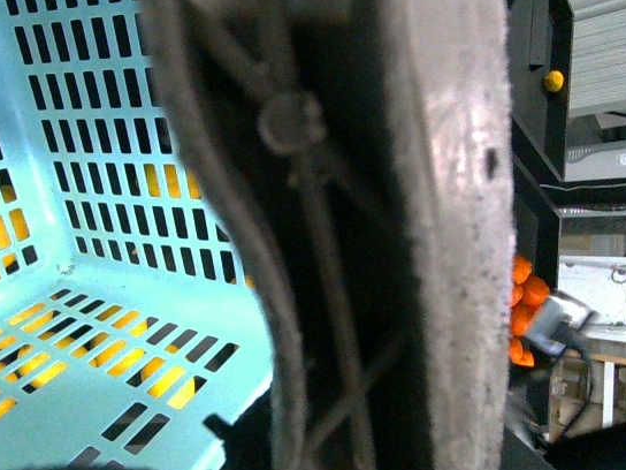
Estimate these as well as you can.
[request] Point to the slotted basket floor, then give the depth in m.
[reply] (x=68, y=356), 0.266 m
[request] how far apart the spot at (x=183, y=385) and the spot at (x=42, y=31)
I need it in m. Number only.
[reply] 0.222
